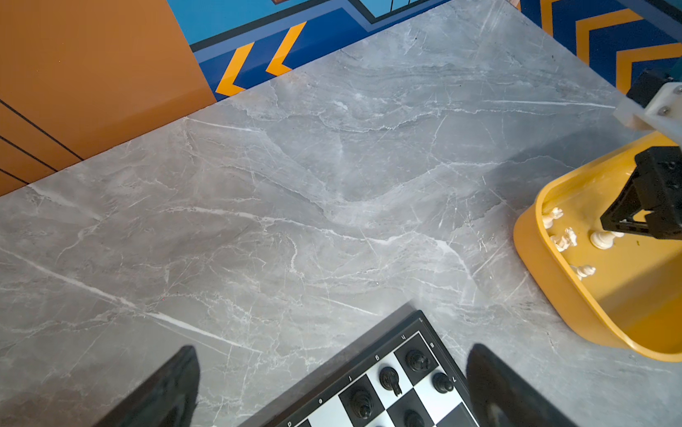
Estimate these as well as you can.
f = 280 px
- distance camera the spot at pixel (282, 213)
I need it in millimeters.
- about 346 mm
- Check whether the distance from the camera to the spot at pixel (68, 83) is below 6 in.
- no
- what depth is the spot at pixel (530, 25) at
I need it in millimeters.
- about 478 mm
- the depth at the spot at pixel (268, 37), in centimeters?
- about 39.0 cm
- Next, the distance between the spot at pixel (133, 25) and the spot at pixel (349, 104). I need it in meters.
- about 0.272 m
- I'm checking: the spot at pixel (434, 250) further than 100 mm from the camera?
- yes
